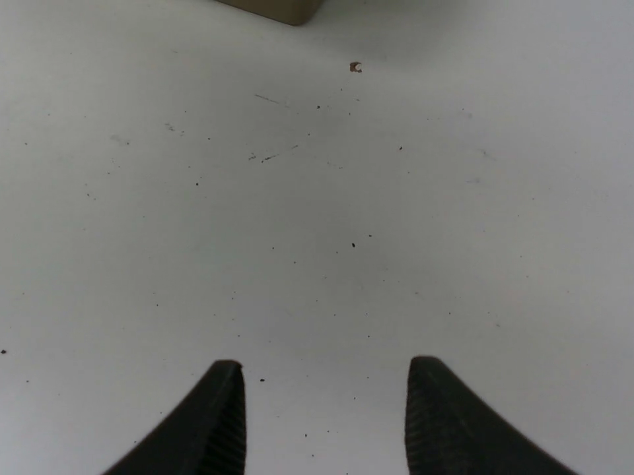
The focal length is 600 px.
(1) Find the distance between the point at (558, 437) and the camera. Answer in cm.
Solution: 27.5 centimetres
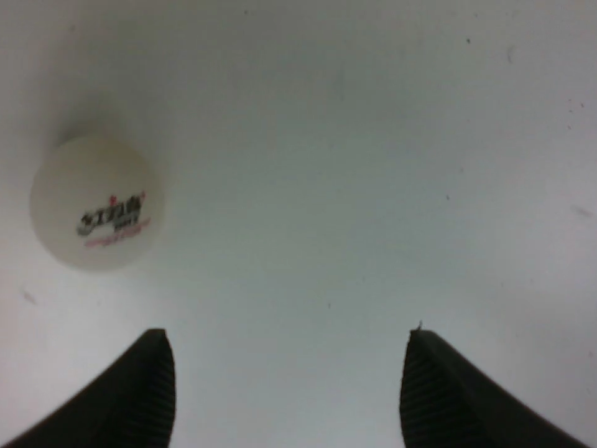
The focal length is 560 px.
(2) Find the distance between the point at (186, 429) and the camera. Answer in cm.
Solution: 21.6 centimetres
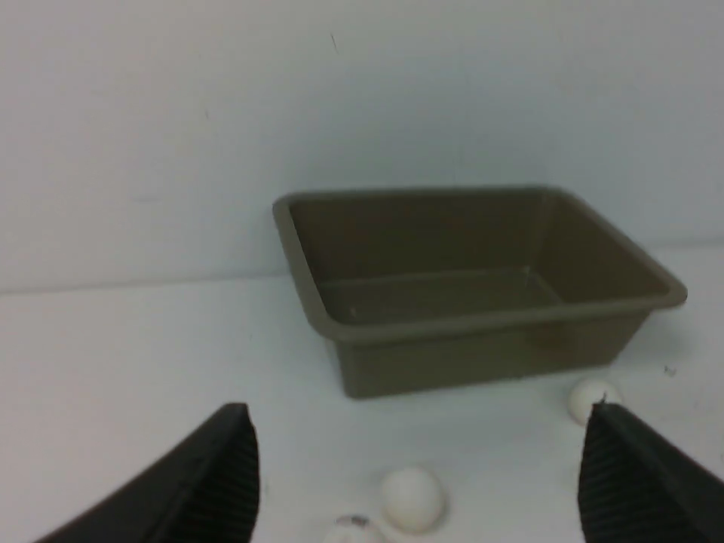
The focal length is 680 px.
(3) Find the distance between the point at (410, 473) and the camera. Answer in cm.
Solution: 44.1 centimetres
